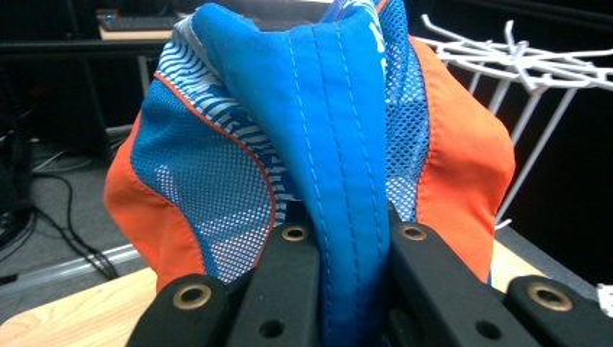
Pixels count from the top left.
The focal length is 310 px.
Operator: Estimate how far from the lens the spot at pixel (539, 194) is.
Robot: 129.3 cm.
Operator: Work out how much farther the spot at pixel (434, 84) lies from the camera than the spot at pixel (378, 310) does.
Robot: 3.5 cm.
Operator: Could you figure out which of the spot at pixel (266, 182) and the spot at pixel (9, 200) is farther away?
Robot: The spot at pixel (9, 200).
Operator: which one closer to camera, the spot at pixel (324, 307) or the spot at pixel (201, 156)?
Robot: The spot at pixel (324, 307).
Operator: how far is it the spot at pixel (201, 156) to the spot at pixel (434, 84)
Robot: 8.6 cm.
